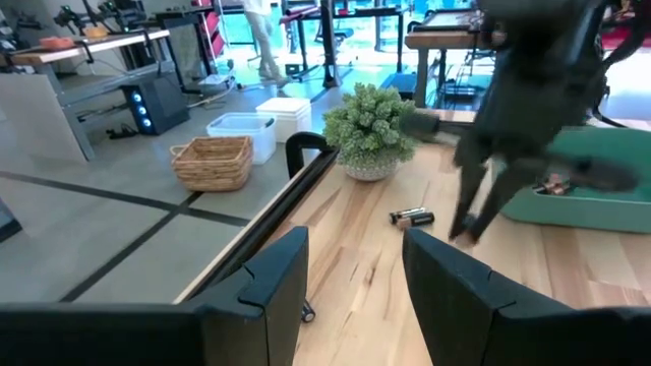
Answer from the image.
Measured in 3D, the distance from the small green potted plant at column 368, row 128 to pixel column 91, row 186 is 2.59 m.
Of the small green potted plant at column 368, row 128 and pixel column 91, row 186, nearest the camera position is the small green potted plant at column 368, row 128.
Depth-wise, of pixel column 71, row 133 and pixel column 290, row 22, the nearer is pixel column 71, row 133.
Of pixel column 244, row 158 and pixel column 607, row 139, the more distant from the viewpoint is pixel column 244, row 158.
Looking through the camera, pixel column 356, row 241 is about 0.42 m away.
